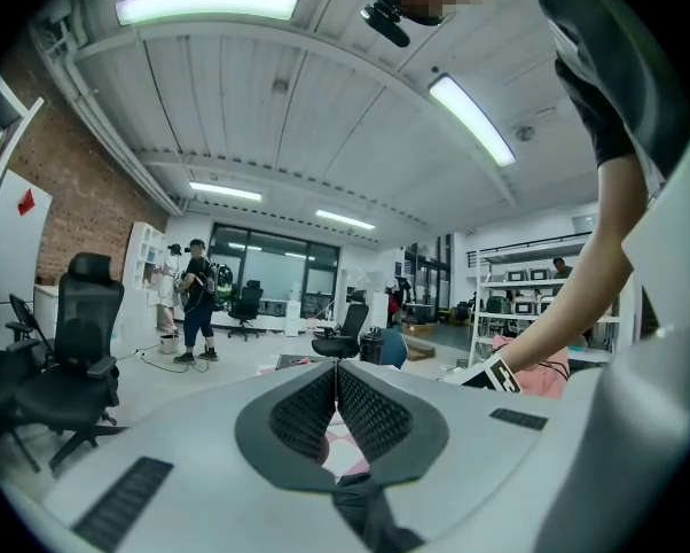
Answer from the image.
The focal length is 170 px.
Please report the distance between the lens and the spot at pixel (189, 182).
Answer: Approx. 76.3 inches
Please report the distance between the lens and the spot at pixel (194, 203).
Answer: Approx. 124.0 inches
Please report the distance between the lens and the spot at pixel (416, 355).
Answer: Approx. 130.4 inches
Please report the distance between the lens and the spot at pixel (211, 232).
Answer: Approx. 141.2 inches
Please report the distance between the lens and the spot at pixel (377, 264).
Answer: Approx. 221.2 inches
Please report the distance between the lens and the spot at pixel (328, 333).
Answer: Approx. 96.9 inches
